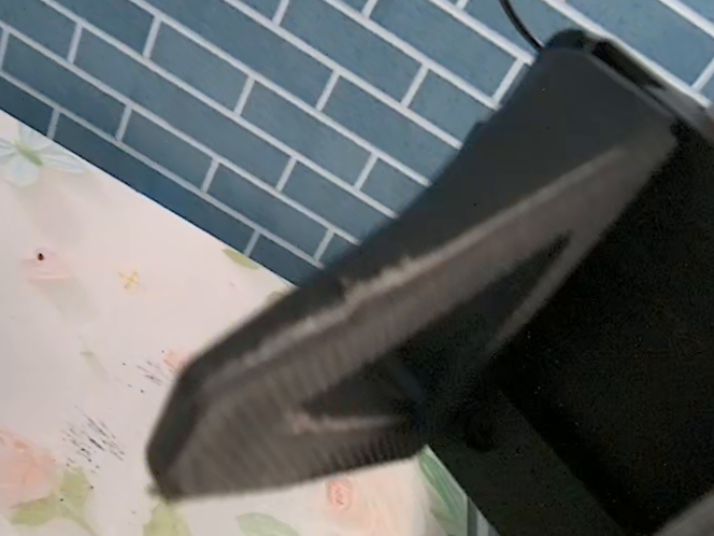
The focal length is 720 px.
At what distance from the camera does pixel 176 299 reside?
1.844 ft

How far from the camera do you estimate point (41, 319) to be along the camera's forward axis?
46.9cm

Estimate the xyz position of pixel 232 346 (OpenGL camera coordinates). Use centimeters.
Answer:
(-1.5, -0.9, -8.5)

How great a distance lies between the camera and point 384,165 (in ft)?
2.143

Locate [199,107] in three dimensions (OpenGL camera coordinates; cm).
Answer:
(-14.4, 13.0, -64.8)

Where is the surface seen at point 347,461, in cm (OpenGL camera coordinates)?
(-0.2, -3.1, -12.0)

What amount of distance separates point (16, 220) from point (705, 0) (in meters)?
0.531

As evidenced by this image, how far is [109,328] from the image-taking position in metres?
0.497

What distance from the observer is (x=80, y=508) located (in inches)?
15.03

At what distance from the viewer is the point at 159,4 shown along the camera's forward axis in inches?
24.19

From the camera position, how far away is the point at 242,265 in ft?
2.111

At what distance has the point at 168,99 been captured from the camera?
64.9cm

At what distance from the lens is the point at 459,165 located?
0.317 feet
